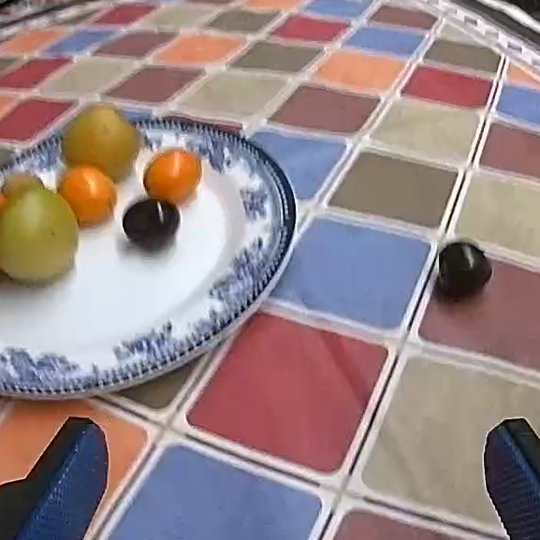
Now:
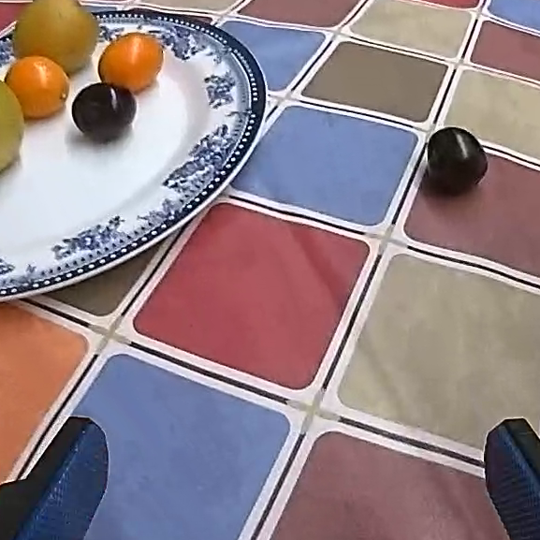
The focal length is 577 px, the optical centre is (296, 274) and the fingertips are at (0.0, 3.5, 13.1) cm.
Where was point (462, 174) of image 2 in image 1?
[468, 281]
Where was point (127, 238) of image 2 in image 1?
[180, 344]
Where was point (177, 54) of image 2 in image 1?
[213, 166]
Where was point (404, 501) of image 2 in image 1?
out of view
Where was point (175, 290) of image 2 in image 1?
[222, 390]
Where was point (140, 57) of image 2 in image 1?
[181, 172]
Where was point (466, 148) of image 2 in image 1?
[472, 259]
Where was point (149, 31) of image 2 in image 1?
[186, 143]
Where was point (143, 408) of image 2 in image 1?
[196, 490]
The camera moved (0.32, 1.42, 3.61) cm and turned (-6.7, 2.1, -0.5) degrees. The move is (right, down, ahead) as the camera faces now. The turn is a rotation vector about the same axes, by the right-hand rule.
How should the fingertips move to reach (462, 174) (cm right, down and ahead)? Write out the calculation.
Same point in image 1: (468, 281)
Lens distortion: too large to triangulate
Depth by eye ≈ 22.6 cm
Right of the camera ≈ 6.8 cm
Down from the camera ≈ -4.1 cm
Offset = (right, down, depth) − fingertips = (6.8, -4.1, 22.6) − (0.0, 3.5, 13.1) = (6.8, -7.6, 9.5) cm
Between the fingers? no
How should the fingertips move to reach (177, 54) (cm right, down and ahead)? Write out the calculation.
Same point in image 1: (213, 166)
Lens distortion: too large to triangulate
Depth by eye ≈ 29.2 cm
Right of the camera ≈ -6.4 cm
Down from the camera ≈ -11.9 cm
Offset = (right, down, depth) − fingertips = (-6.4, -11.9, 29.2) − (0.0, 3.5, 13.1) = (-6.4, -15.4, 16.1) cm
Between the fingers? no
